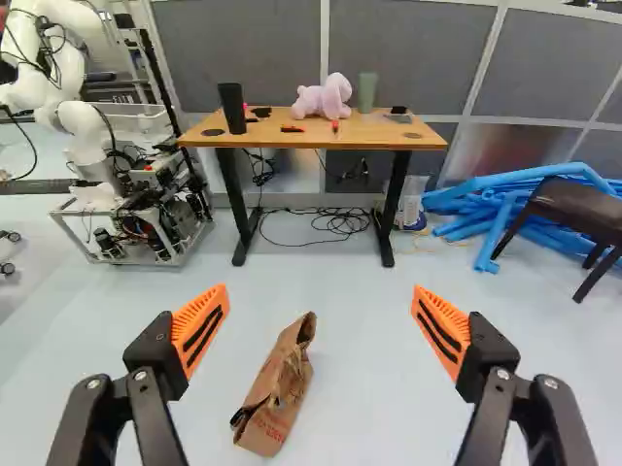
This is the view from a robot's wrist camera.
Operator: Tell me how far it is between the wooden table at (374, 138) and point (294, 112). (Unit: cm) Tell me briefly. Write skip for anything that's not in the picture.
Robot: Roughly 41.4 cm in a straight line.
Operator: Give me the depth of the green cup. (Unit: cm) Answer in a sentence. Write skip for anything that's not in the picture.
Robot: It's roughly 116.4 cm from the lens.
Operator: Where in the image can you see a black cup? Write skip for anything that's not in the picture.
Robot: (232, 108)
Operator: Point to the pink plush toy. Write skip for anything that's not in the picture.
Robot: (323, 97)
